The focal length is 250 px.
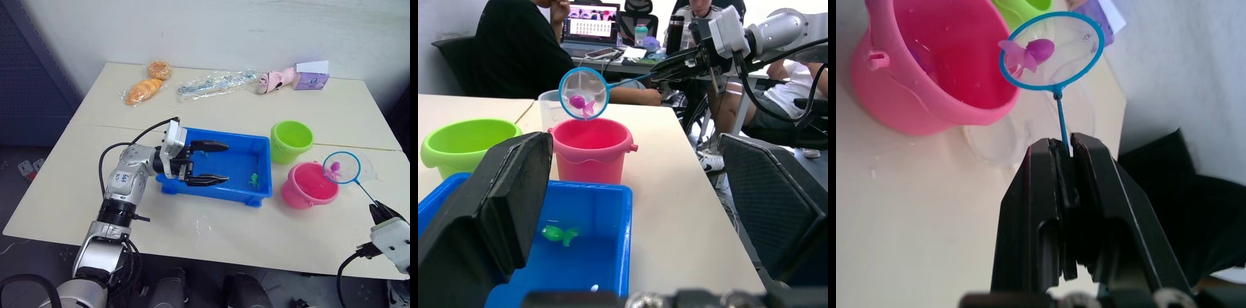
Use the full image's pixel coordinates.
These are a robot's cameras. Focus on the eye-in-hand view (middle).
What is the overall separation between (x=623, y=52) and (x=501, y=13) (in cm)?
65.3

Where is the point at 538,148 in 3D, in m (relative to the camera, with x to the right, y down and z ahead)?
(-0.026, -0.001, 0.080)

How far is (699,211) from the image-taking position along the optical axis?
361 mm

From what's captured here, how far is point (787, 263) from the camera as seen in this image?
64mm

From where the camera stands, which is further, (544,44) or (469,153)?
(544,44)

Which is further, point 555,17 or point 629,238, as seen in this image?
point 555,17

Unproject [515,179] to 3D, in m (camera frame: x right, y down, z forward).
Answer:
(-0.026, 0.007, 0.062)

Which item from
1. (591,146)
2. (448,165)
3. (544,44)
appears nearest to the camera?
(448,165)

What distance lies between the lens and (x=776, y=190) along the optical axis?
6.5cm

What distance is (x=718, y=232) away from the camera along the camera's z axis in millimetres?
329

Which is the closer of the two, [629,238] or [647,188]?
[629,238]

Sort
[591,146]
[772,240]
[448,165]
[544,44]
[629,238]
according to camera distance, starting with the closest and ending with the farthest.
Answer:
[772,240], [629,238], [448,165], [591,146], [544,44]

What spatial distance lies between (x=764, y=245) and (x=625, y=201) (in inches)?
6.97

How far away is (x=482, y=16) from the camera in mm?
878

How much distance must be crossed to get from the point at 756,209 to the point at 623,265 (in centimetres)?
13.9

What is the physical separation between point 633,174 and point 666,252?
0.162 m

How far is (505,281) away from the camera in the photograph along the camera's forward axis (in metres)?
0.067

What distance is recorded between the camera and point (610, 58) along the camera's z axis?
1.201 metres

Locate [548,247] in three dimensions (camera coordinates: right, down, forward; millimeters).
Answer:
(-78, 104, 269)

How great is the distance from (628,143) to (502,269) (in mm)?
272

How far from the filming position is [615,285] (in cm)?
17.4

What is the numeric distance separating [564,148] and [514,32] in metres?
0.726

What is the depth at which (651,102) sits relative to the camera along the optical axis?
934 millimetres
